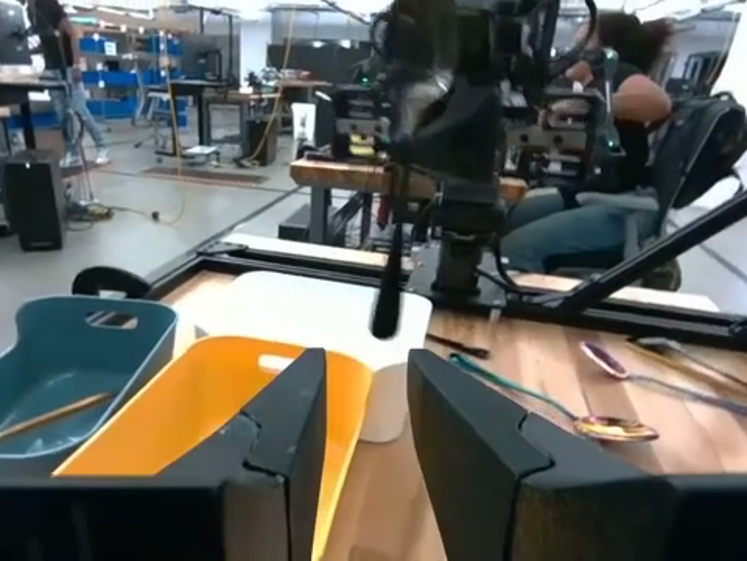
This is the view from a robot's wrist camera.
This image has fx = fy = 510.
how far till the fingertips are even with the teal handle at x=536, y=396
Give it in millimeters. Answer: About 325 mm, forward only.
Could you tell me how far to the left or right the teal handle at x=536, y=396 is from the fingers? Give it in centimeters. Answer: Roughly 19.1 cm right.
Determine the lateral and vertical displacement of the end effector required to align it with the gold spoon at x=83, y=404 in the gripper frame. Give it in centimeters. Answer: It's 21.9 cm left and 18.6 cm down.
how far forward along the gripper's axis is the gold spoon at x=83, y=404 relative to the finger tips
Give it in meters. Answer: 0.269 m.
